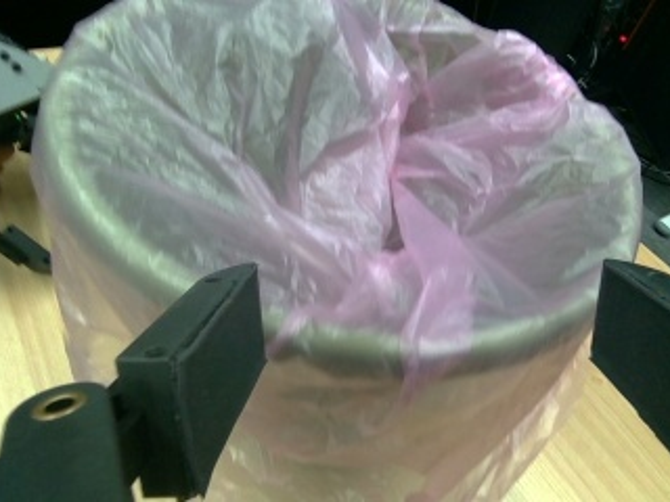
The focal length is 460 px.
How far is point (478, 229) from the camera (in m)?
0.197
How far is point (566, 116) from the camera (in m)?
0.203
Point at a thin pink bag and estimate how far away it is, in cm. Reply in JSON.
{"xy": [365, 178], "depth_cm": 19.7}
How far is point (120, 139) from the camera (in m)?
0.143
